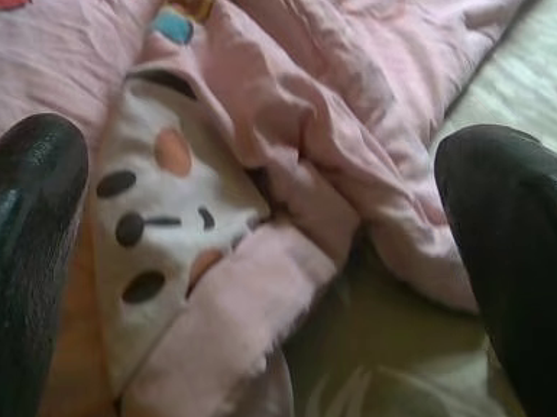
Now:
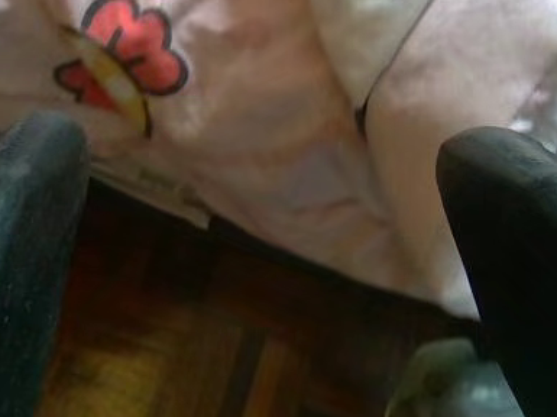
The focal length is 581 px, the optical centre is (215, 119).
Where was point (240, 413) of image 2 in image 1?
out of view
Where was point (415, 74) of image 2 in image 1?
[153, 380]
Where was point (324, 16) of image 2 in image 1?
[103, 319]
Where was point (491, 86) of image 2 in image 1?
[196, 396]
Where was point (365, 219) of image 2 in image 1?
out of view
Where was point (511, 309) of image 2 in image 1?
on the gripper
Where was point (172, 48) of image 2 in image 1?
out of view
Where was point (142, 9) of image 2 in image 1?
out of view
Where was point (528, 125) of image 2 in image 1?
out of view
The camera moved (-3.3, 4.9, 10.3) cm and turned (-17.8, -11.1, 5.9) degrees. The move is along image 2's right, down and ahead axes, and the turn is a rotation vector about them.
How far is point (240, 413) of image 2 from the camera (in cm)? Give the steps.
Same point in image 1: out of view, so can't triangulate
Estimated depth ≈ 59.0 cm
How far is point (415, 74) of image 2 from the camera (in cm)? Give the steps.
Same point in image 1: (153, 380)
Lens distortion: small
Corrected for the turn = (153, 380) rotated by (17.8, 11.1, -5.9) degrees = (283, 183)
Disparity in x = 283 - 415 = -132 px
Pixels from centre = 283 - 215 = 68 px
Depth = (focal length × move right - pixels from centre × move ahead) / disparity = (581 × (-3.3) - 68 × 10.3) / (-132) = (-1917.3 - 700.4) / (-132) = -2617.7 / (-132) = 19.8 cm
